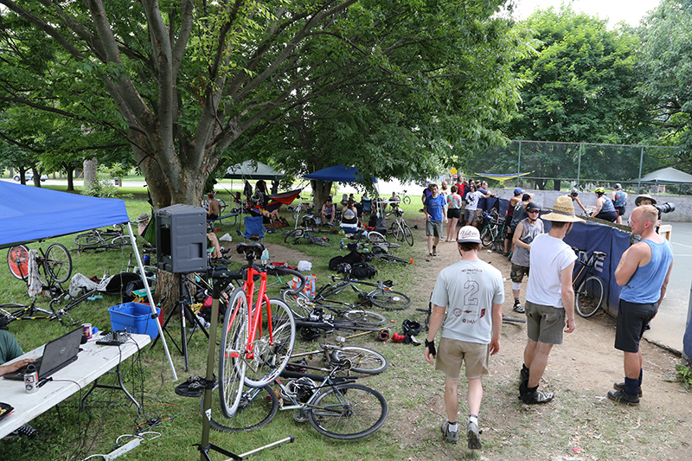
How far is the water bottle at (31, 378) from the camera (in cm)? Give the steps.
Endpoints: (28, 363), (32, 392)
Real size ≈ 21.8 cm
Size in the image = √((32 - 28)² + (392 - 363)²) = 29 px
Focal length ≈ 440 px
Distance from the camera = focal length × real size / size in the image = 440 × 21.8 / 29 = 330.8 cm
